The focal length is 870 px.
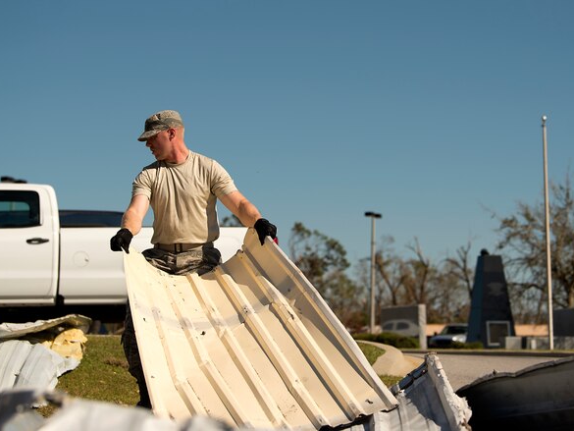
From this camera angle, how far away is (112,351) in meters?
9.74

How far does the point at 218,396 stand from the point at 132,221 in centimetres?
155

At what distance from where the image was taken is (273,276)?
5734 millimetres

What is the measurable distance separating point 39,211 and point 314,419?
27.2ft

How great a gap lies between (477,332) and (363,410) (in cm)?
2632

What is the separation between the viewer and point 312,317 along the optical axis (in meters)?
5.28

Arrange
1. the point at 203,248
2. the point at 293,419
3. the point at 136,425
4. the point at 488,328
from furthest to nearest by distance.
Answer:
1. the point at 488,328
2. the point at 203,248
3. the point at 293,419
4. the point at 136,425

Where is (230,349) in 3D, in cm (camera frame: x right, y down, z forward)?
(-35, 81, 533)

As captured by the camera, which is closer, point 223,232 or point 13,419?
point 13,419

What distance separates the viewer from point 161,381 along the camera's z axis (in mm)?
4752

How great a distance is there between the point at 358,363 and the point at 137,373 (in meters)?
1.41

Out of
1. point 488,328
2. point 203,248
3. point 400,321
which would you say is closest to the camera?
point 203,248

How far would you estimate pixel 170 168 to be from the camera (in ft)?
20.3

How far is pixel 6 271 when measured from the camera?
39.1 ft

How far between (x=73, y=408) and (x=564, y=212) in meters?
41.2

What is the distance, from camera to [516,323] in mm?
60475

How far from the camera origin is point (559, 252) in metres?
40.8

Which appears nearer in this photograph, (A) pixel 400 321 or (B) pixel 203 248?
(B) pixel 203 248

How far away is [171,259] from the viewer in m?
6.11

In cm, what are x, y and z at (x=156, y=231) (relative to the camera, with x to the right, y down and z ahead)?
(-92, 11, 619)

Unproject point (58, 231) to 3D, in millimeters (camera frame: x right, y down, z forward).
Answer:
(-3124, 215, 12024)

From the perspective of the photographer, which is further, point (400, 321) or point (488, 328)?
point (400, 321)

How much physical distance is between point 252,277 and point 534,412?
2.01 metres
